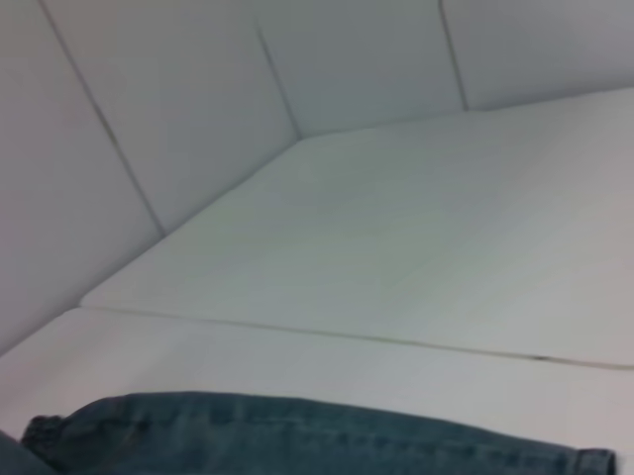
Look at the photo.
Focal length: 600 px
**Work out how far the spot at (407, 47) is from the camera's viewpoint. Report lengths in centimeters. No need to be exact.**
approx. 103 centimeters

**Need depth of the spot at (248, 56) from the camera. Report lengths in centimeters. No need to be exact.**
approx. 117 centimeters

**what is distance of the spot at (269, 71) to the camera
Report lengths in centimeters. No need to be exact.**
approx. 122 centimeters

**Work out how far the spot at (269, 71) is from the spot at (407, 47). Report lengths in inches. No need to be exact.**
approx. 12 inches

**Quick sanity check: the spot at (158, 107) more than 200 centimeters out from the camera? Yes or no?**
no

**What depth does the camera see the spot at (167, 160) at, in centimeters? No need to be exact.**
approx. 105 centimeters

